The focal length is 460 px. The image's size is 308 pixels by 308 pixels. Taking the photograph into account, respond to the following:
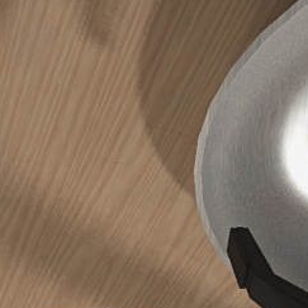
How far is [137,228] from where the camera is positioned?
286mm

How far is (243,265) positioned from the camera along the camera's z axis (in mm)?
139

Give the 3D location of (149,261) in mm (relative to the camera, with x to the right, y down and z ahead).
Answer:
(-4, 70, 298)

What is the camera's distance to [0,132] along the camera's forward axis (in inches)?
10.43

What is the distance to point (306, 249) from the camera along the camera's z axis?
0.821 ft

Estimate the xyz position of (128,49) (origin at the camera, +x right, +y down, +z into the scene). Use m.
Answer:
(-0.013, -0.052, 0.229)

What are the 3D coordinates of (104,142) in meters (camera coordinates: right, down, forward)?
(-0.028, -0.006, 0.258)

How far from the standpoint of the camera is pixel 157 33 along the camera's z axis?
22.3 centimetres

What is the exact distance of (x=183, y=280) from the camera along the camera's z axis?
0.990 ft

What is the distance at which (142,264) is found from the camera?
300 millimetres

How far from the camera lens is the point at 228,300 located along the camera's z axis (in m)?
0.30

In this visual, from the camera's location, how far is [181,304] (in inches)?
12.33
